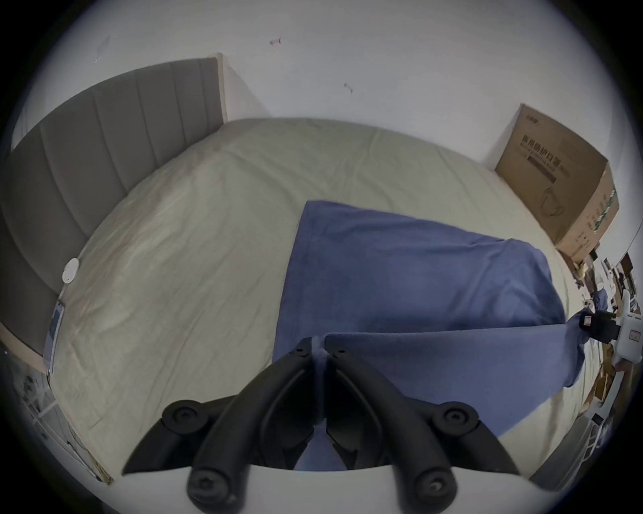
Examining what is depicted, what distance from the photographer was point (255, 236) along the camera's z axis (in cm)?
23.6

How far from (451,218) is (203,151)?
65.7 cm

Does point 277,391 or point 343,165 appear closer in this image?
point 277,391

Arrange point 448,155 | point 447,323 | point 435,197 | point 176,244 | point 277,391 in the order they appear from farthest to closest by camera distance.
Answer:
point 448,155
point 435,197
point 176,244
point 447,323
point 277,391

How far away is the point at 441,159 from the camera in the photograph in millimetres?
541

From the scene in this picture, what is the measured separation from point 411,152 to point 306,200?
1.556 ft

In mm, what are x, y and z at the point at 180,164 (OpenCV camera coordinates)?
(-387, -254, 384)

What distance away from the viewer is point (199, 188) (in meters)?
0.303

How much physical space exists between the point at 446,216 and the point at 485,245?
3.72 inches

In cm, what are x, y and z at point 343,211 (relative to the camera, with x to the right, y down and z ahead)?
(3.2, -6.9, 27.8)

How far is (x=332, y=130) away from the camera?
580mm

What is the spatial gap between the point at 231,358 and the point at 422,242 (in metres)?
0.279

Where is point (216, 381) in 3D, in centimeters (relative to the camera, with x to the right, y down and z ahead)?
(-9.4, 11.1, 13.0)

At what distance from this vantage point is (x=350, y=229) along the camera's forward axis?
256 millimetres

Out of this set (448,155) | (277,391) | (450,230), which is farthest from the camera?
(448,155)

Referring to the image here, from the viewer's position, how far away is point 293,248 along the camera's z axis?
0.229 metres

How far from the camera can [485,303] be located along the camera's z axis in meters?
0.194

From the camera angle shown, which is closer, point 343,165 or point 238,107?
point 343,165

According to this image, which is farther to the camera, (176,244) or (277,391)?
(176,244)

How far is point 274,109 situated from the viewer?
696 mm

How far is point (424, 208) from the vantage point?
0.311 metres

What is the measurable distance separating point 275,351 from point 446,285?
21.4cm

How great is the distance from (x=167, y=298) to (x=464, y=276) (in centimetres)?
38.4
